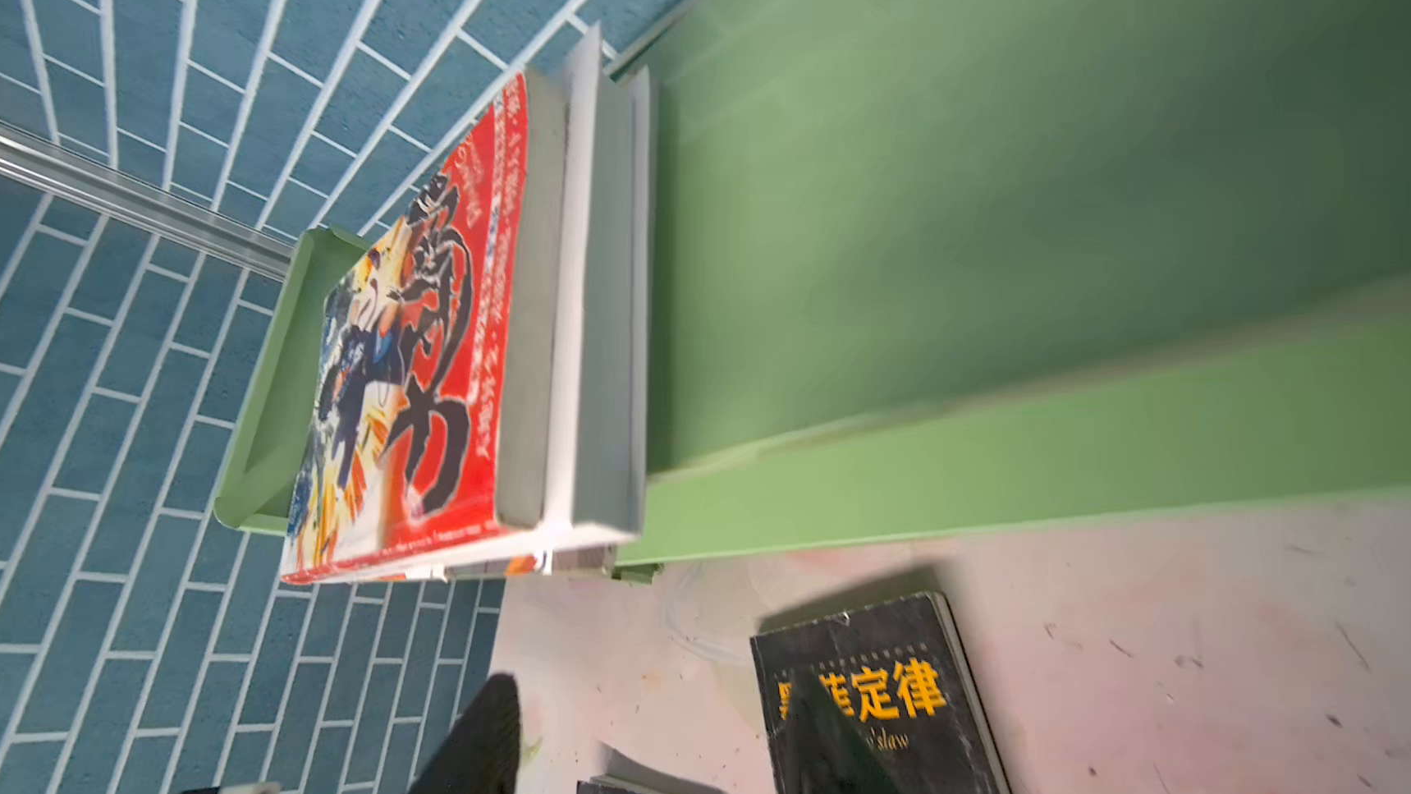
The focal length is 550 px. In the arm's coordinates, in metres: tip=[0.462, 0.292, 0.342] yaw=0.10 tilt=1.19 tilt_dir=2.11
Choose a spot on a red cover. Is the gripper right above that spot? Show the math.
Red cover: pixel (395, 490)
Where the gripper would land: (1092, 716)
Offset right in the image ≈ -0.108 m
Offset up in the image ≈ 0.062 m
Image right, in the arm's axes = (cos(yaw), sin(yaw)) = (cos(0.10), sin(0.10)) = (0.995, 0.100)
Image up, in the arm's axes = (-sin(yaw), cos(yaw)) = (-0.100, 0.995)
Move = offset right · image right + offset up · image up = -0.108 · (0.995, 0.100) + 0.062 · (-0.100, 0.995) = (-0.114, 0.051) m
Target = tip + move = (0.462, 0.292) + (-0.114, 0.051) = (0.348, 0.343) m
Length of the move = √((-0.114)² + 0.051²) = 0.125 m
Lined up (within 0.02 m)? 0.125 ≥ 0.02, so no
